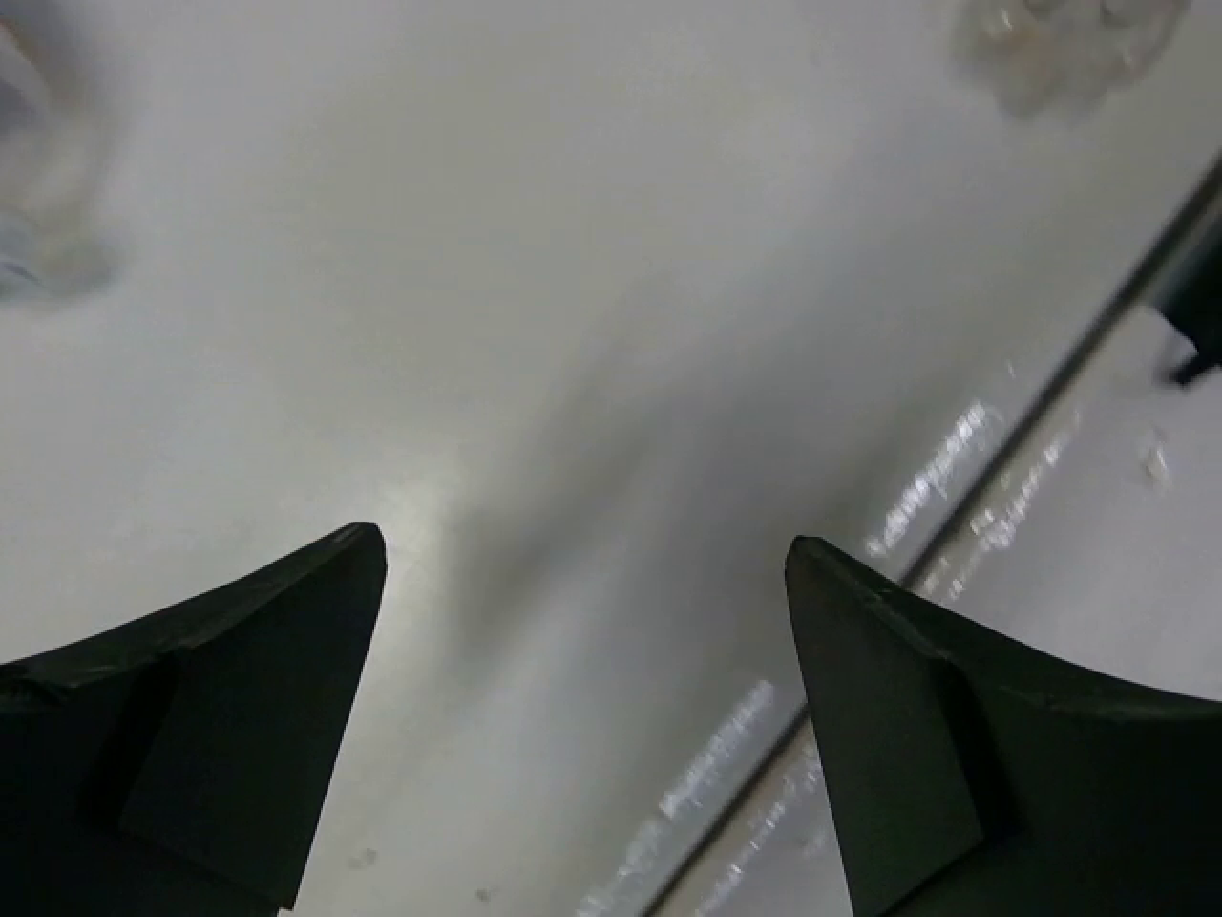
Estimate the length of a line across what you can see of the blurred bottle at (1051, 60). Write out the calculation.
Physical size ≈ 7.7 cm
Endpoints: (955, 60), (1158, 60)
Apparent size = 1158 - 955 = 203 px
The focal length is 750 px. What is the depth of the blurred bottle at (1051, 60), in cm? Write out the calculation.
Depth = focal length * physical size / apparent size = 750 * 7.7 / 203 = 28.4 cm
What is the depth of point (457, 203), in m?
0.25
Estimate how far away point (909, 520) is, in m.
0.26
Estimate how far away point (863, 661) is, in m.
0.10
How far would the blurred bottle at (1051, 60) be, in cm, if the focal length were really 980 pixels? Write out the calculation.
Depth = focal length * physical size / apparent size = 980 * 7.7 / 203 = 37.2 cm
